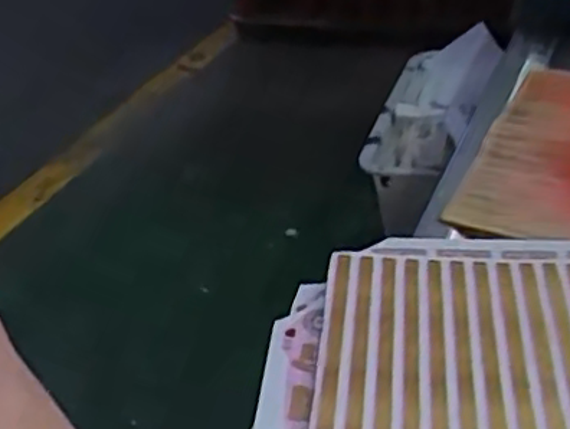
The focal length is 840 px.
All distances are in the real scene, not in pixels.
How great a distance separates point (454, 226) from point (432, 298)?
0.339 feet

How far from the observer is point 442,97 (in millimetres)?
2137

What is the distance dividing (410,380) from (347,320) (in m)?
0.068

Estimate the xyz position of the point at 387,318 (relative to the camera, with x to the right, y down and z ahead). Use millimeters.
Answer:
(64, 65, 523)

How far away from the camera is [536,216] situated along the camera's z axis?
648 mm

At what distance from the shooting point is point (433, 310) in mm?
526

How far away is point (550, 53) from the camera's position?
975 millimetres

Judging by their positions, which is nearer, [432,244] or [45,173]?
[432,244]

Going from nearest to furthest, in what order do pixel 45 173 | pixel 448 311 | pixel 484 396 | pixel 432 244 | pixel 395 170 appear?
pixel 484 396, pixel 448 311, pixel 432 244, pixel 395 170, pixel 45 173

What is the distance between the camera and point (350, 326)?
20.28 inches

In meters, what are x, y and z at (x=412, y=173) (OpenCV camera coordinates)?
(0.247, -0.080, 1.629)

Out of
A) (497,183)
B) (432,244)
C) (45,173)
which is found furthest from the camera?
(45,173)

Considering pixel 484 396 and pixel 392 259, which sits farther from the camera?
pixel 392 259

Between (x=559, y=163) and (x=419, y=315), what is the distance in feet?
0.816

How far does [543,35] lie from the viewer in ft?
3.178

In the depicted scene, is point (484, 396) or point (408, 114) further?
point (408, 114)

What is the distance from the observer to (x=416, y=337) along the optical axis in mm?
499

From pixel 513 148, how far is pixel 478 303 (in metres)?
0.232

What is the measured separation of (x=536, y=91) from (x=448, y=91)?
4.441ft

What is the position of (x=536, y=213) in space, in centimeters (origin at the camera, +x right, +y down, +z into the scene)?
(19.6, -0.1, 65.0)

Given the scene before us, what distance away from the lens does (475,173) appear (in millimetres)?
688

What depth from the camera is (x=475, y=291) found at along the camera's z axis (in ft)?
1.760

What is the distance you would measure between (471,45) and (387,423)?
181.8 cm
